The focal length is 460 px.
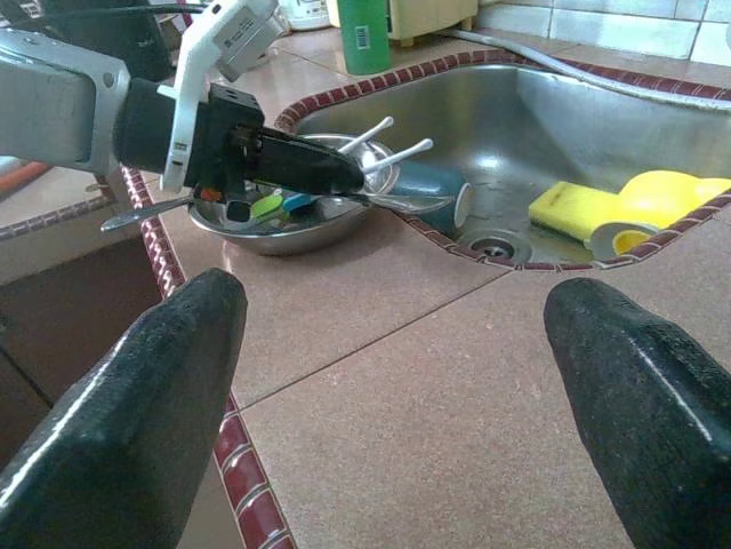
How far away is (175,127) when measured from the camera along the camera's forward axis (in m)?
0.234

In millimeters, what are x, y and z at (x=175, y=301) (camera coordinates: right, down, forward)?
(-33, 6, 79)

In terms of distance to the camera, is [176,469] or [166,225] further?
[166,225]

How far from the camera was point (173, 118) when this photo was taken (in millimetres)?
238

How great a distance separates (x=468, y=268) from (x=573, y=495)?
0.133 meters

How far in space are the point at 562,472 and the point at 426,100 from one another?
543mm

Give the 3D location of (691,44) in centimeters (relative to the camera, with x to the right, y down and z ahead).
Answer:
(34.6, -23.7, 48.9)

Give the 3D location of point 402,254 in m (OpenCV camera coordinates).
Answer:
(0.022, -0.008, 0.282)

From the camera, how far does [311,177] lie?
0.280 metres

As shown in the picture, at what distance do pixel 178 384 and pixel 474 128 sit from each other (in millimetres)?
647

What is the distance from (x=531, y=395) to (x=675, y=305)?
9.2 cm

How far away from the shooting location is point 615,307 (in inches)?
3.07

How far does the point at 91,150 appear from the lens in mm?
232

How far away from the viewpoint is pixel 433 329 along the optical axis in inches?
9.01

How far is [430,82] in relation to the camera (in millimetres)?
609

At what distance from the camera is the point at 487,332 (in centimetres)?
22.3

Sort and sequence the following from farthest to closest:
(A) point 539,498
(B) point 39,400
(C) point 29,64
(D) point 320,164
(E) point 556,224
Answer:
(B) point 39,400
(E) point 556,224
(D) point 320,164
(C) point 29,64
(A) point 539,498

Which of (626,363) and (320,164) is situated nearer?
(626,363)

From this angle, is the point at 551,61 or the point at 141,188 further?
the point at 551,61

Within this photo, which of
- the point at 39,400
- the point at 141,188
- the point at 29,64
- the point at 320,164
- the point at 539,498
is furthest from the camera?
the point at 39,400

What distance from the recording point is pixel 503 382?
19.8 centimetres

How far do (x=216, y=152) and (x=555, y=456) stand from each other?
0.218 metres

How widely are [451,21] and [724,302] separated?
0.590 m
